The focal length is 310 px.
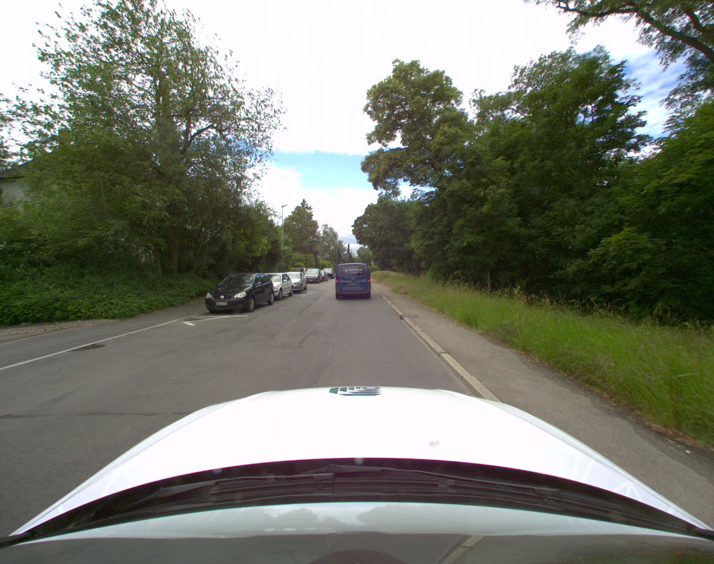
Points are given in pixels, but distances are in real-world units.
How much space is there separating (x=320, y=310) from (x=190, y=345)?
18.6 feet

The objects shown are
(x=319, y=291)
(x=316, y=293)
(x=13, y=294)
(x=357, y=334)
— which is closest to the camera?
(x=357, y=334)

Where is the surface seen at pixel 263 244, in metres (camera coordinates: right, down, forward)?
(-7.17, -2.84, 23.46)

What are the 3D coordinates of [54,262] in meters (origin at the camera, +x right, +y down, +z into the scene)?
(-9.89, -0.62, 9.95)

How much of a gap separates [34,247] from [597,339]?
16.6 meters

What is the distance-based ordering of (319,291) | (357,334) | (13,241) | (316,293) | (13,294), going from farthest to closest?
(319,291) → (316,293) → (13,241) → (13,294) → (357,334)

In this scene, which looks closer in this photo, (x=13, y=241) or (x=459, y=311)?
(x=459, y=311)

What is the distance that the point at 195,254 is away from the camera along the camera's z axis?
1673 cm

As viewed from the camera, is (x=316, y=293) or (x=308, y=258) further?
(x=308, y=258)

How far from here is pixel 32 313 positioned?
869cm

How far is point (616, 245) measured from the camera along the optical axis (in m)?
10.5

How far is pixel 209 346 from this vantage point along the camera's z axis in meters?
6.27

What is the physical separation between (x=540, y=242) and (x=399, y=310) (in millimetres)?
12693

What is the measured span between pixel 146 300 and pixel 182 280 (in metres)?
2.62

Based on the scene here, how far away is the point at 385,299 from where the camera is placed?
15.5 m

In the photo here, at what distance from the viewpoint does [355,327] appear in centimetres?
827

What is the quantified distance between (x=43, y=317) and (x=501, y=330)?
12792 millimetres

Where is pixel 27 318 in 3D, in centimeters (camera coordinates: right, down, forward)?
(-1141, 125, 1061)

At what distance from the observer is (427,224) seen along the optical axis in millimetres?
20002

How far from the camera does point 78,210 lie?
415 inches

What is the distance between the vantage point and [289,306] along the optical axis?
1292 cm

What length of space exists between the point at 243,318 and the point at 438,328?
6.06m
